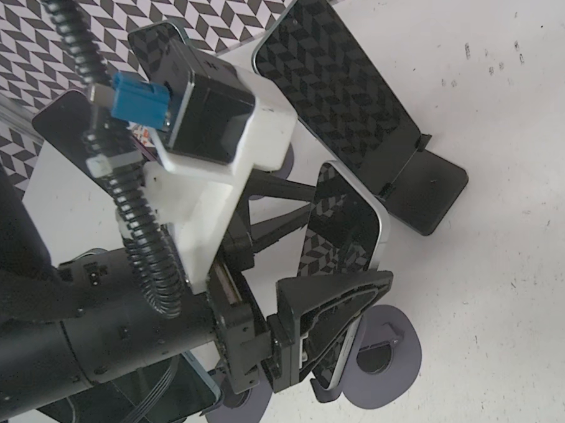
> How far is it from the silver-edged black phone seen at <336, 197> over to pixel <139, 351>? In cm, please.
It's about 13.3 cm.
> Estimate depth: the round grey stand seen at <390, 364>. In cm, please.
That's 33.2 cm.
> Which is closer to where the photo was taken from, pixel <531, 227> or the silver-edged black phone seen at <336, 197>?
The silver-edged black phone seen at <336, 197> is closer to the camera.
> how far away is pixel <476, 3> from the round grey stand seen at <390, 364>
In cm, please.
Close to 37.9 cm.
